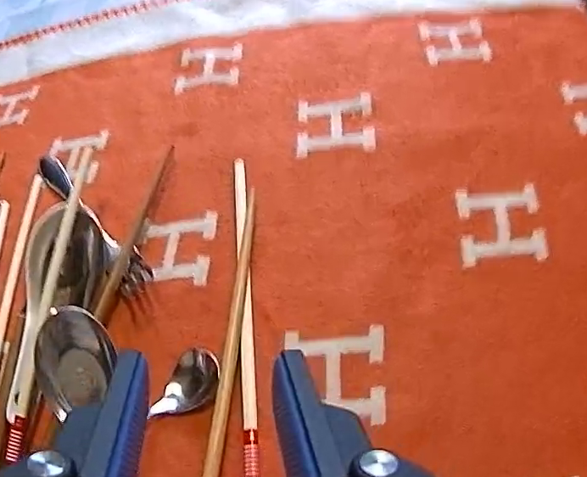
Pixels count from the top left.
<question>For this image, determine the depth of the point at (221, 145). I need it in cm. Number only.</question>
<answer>30.9</answer>
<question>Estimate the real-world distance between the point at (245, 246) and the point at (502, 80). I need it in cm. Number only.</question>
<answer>19.8</answer>
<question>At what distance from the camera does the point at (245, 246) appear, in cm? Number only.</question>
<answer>25.9</answer>
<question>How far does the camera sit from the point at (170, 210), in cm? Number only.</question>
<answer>28.9</answer>
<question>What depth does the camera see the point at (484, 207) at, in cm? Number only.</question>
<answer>25.9</answer>
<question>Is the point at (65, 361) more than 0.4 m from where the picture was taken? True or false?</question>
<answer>false</answer>
